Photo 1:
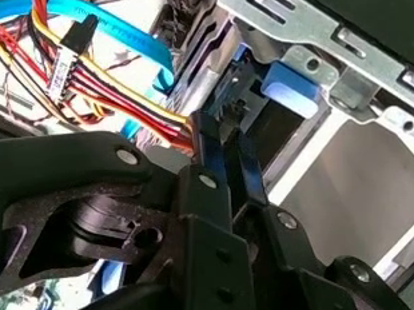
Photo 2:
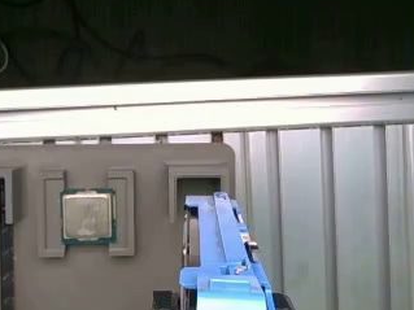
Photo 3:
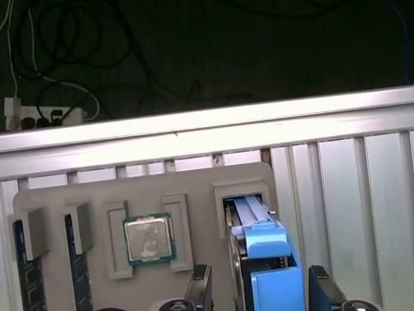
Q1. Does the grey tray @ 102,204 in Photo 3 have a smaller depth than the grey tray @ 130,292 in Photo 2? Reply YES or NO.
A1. YES

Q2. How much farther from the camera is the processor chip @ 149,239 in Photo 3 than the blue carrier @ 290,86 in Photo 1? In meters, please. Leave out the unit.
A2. 0.129

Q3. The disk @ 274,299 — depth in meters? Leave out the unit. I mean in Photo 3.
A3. 0.143

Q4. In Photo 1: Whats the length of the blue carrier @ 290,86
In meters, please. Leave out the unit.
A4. 0.017

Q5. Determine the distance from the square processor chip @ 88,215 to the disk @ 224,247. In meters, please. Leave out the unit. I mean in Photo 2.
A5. 0.194

